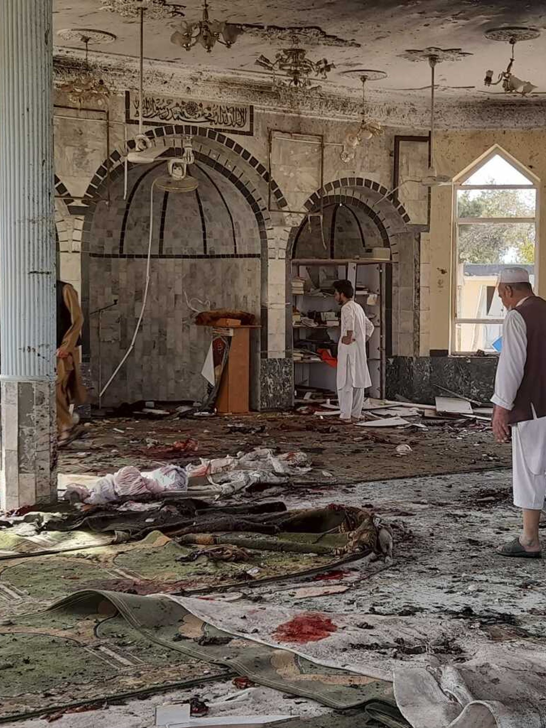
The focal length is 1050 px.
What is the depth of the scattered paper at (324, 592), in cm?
492.2
